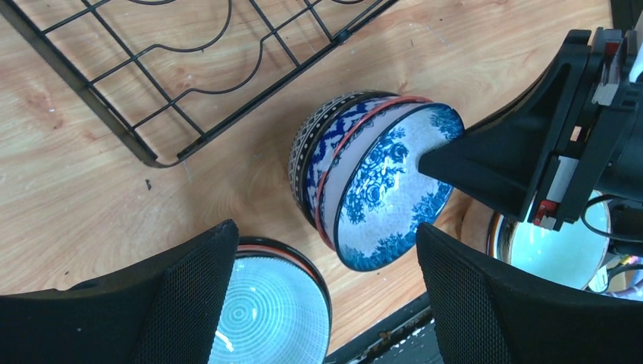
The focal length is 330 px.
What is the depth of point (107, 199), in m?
0.235
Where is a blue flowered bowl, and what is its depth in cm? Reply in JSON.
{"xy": [393, 199], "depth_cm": 24.1}
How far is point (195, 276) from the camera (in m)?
0.102
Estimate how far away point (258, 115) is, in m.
0.269
